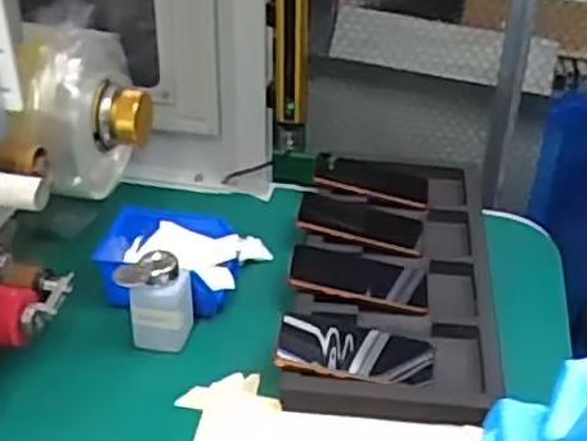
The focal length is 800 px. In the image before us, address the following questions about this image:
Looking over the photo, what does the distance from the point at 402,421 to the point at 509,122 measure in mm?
614

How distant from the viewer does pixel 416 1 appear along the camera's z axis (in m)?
1.550

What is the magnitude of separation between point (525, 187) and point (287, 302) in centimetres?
58.5

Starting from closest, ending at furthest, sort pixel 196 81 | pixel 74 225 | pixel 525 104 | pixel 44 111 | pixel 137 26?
pixel 44 111 → pixel 74 225 → pixel 196 81 → pixel 525 104 → pixel 137 26

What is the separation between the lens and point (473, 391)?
750 mm

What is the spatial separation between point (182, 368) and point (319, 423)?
0.148m

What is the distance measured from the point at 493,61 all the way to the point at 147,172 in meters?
0.532

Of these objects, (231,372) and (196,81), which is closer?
(231,372)

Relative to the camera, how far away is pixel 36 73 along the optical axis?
0.799 metres

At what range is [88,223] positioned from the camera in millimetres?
909

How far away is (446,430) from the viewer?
2.461 feet

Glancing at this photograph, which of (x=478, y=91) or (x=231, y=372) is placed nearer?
(x=231, y=372)

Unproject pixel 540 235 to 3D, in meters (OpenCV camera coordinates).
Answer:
(0.326, 0.020, 1.038)

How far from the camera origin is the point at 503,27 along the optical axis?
1194mm

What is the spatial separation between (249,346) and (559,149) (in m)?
0.683

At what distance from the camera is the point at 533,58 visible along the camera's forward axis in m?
1.171

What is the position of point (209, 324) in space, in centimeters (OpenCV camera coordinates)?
(-8.6, 10.7, 83.4)

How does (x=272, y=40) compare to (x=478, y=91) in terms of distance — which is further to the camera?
(x=478, y=91)

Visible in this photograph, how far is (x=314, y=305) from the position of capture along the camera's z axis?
0.848 meters

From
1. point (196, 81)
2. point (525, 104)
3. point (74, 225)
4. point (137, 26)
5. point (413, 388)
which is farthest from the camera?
point (137, 26)

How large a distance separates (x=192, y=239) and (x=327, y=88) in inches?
17.99

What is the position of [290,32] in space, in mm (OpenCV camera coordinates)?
(-3, -229, 983)

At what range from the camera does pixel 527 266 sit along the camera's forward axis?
997mm
